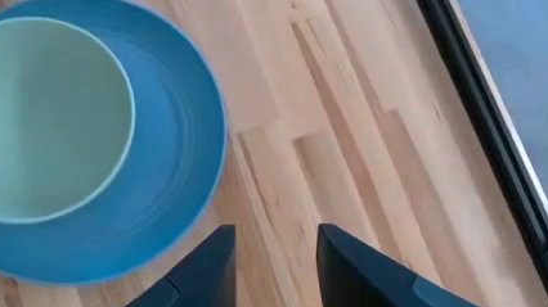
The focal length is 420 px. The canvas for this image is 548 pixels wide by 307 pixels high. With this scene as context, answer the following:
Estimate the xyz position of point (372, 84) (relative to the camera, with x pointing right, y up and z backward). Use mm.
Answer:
(99, 70, -437)

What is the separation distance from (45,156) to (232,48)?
19.9 cm

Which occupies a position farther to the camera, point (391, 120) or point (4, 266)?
point (391, 120)

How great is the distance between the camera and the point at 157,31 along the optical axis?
0.38 metres

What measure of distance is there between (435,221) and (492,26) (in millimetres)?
1484

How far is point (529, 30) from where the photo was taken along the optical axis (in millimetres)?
1670

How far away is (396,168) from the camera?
1.385 ft

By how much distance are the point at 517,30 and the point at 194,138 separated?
1681 millimetres

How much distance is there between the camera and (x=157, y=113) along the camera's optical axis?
14.91 inches

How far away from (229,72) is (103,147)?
0.15m

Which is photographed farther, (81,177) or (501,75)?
(501,75)

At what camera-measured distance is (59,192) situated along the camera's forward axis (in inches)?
12.17

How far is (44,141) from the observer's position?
33.5 centimetres

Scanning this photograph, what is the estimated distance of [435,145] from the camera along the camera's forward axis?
0.44 m

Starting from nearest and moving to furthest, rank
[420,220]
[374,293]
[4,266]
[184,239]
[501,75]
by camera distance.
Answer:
[374,293], [4,266], [184,239], [420,220], [501,75]

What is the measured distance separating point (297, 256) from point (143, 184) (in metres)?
0.15

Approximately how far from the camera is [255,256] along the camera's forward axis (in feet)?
1.23

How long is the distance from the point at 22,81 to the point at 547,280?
1.695 feet

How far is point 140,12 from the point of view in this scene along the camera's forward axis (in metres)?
0.37

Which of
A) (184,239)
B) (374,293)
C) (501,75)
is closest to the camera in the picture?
(374,293)

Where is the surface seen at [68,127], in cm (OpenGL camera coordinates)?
(-17.2, 2.2, -33.8)

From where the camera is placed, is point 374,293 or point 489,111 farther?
point 489,111

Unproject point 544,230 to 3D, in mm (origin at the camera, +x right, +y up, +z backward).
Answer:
(263, -76, -425)
